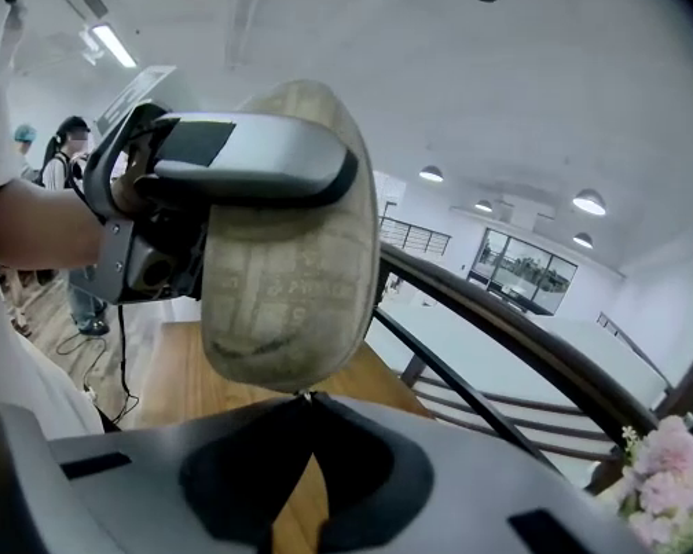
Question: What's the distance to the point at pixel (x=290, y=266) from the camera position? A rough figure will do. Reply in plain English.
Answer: It's 9 cm away.

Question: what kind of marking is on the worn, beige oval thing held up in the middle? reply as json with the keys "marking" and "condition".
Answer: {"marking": "faint printed lettering and blocky patches", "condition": "faded"}

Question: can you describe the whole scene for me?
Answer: it's a wide-angle view from a gripper in a bright, white-walled indoor space, with a worn beige oval object held up in front of the camera by another grey and black device. there's a wooden tabletop below, a dark railing on the right, and hanging lamps and a window beyond it. a couple of people are standing in the background on the left.

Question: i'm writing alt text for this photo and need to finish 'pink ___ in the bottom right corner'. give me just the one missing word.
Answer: flowers

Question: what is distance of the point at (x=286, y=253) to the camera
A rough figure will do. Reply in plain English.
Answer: About 9 cm.

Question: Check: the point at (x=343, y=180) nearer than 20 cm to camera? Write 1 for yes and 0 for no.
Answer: 1

